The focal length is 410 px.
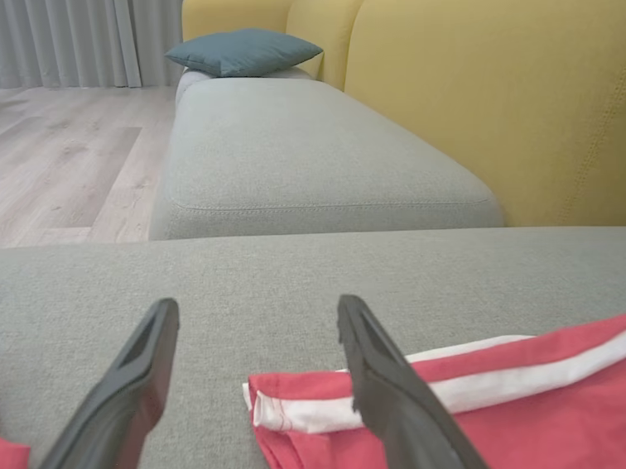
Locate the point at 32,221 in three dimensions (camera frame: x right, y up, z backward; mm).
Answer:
(-885, 48, -1177)

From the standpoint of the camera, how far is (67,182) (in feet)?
4.830

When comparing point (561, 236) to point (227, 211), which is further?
point (227, 211)

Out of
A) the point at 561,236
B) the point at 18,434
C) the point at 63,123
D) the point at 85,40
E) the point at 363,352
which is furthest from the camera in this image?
the point at 85,40

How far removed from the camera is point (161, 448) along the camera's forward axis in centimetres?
19.5

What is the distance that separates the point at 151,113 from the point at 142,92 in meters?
0.798

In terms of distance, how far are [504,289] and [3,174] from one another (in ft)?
6.020

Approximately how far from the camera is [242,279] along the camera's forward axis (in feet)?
1.127

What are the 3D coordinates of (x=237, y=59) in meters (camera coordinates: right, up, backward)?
(-0.287, 0.656, -1.557)

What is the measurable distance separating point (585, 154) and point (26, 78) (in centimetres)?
392.8

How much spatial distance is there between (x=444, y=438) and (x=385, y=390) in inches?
0.56

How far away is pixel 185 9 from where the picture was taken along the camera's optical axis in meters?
2.575

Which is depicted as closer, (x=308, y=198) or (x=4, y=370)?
(x=4, y=370)

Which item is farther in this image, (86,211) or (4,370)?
(86,211)

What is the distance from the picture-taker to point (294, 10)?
2.458m

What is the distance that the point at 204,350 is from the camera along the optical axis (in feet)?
0.855

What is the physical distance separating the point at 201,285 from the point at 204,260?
4.9 cm

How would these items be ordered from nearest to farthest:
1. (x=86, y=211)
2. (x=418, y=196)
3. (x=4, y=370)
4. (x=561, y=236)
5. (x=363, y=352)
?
(x=363, y=352) < (x=4, y=370) < (x=561, y=236) < (x=418, y=196) < (x=86, y=211)

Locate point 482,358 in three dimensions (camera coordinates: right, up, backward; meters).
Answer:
(0.095, -0.071, -0.237)

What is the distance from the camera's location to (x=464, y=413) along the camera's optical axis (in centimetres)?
22.3

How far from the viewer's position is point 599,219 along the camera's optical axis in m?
0.665

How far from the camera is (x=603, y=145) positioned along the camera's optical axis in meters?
0.623

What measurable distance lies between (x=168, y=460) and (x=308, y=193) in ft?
1.550
